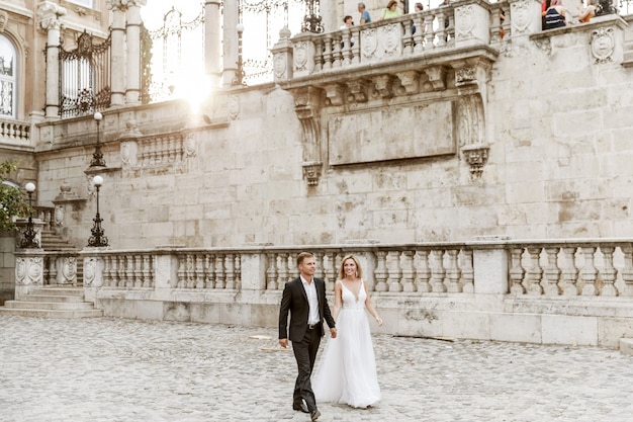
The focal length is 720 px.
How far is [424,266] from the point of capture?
13.5 meters

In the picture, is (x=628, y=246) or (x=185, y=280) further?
(x=185, y=280)

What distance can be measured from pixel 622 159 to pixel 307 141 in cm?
784

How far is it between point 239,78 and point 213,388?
1465 centimetres

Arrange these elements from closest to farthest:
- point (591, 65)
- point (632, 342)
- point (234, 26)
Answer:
point (632, 342) < point (591, 65) < point (234, 26)

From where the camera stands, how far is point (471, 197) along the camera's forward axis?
1627 cm

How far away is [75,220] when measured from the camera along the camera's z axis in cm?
2384

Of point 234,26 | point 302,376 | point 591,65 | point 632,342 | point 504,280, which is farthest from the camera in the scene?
point 234,26

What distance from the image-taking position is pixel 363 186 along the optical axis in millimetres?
17859

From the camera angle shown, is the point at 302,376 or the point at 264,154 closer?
the point at 302,376

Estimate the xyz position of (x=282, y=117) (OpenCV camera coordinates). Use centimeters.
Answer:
(-92, -253, 1944)

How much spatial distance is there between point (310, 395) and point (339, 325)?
1.10 metres

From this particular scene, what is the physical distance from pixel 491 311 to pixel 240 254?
581 cm

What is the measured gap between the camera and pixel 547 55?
15.4 m

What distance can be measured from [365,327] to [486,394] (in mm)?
1609

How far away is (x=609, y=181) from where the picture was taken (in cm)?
1446

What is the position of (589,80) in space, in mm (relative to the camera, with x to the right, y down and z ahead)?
(5662, -2710, 14875)

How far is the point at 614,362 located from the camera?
10016 millimetres

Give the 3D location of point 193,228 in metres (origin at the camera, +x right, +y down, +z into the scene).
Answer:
(-3.60, 0.50, 20.97)

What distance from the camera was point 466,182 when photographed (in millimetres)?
16359

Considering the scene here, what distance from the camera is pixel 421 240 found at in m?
16.9

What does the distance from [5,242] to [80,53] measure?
9.42m
